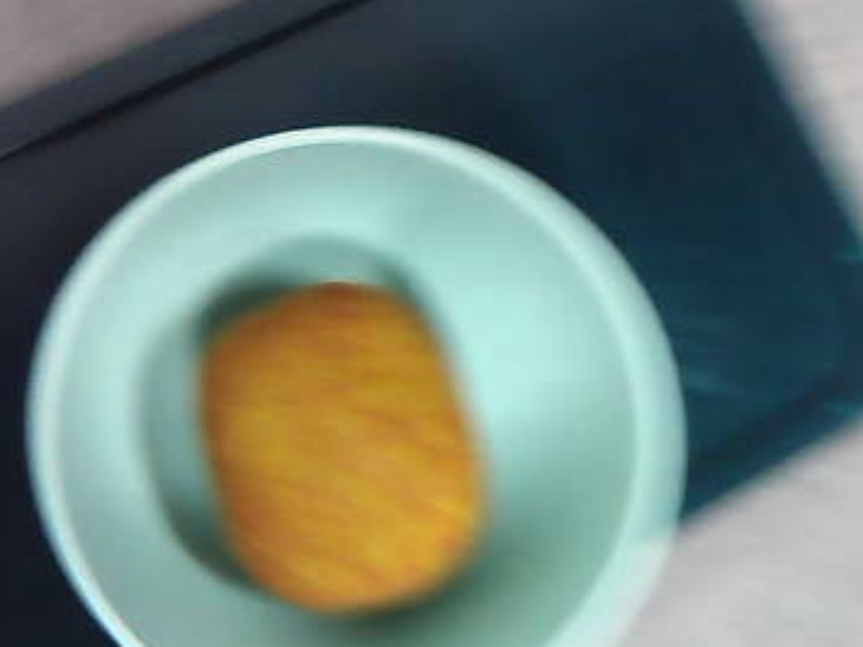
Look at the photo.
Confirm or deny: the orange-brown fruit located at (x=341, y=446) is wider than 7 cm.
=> No.
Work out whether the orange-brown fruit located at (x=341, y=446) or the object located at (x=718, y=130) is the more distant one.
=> object located at (x=718, y=130)
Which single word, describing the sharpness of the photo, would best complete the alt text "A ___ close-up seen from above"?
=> Blurry
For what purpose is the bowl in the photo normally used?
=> It is normally used for holding or serving food.
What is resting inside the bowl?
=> An orange-brown, rounded object
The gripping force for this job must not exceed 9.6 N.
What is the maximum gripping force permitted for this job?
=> 9.6 N
